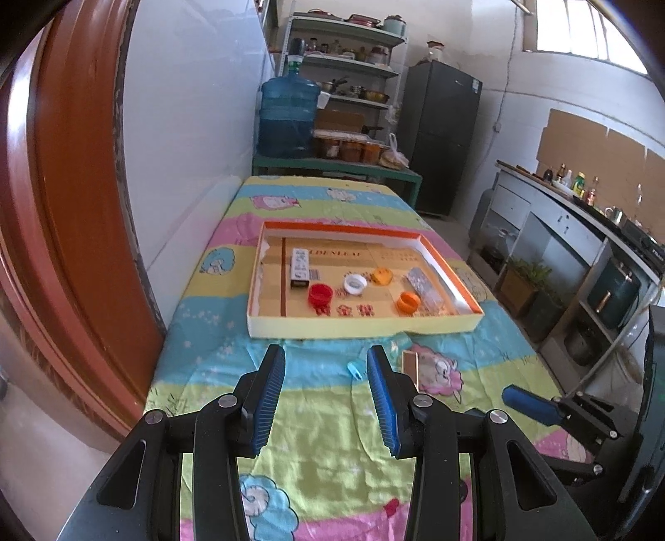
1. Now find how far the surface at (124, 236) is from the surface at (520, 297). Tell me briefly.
roughly 1.612 meters
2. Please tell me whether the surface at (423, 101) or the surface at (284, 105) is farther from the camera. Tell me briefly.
The surface at (423, 101) lies farther out.
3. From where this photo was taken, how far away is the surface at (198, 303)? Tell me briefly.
Looks like 0.294 meters.
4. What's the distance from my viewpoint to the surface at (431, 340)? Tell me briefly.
Depth: 0.300 meters.
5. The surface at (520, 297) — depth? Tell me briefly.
The camera is 1.157 meters from the surface at (520, 297).
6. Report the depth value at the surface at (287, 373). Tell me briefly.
Around 0.240 meters.
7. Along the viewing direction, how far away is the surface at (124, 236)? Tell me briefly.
I'd say 0.167 meters.
